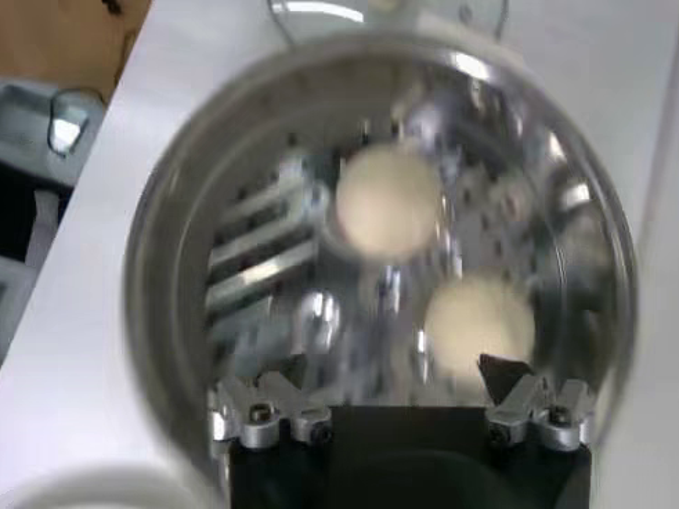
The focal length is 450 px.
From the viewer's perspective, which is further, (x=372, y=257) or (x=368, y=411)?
(x=372, y=257)

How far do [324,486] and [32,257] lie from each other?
1007mm

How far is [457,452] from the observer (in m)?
0.137

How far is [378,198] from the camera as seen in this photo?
29.0 cm

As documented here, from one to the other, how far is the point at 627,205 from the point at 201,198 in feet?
1.544

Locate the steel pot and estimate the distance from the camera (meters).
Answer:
(166, 278), 0.297 meters

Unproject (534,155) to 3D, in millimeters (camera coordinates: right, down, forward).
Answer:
(136, -69, 306)

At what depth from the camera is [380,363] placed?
31.9cm

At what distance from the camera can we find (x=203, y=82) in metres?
0.487

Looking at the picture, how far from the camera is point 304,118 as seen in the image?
33.4cm

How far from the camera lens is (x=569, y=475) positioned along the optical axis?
128mm

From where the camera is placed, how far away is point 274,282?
0.321m

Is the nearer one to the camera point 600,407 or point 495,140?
point 600,407

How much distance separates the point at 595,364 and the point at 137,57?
509 millimetres

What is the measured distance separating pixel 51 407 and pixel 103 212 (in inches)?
7.42

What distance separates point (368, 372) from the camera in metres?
0.318

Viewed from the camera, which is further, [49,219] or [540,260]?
[49,219]

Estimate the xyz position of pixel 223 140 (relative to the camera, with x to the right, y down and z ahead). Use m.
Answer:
(-0.075, -0.075, 0.302)
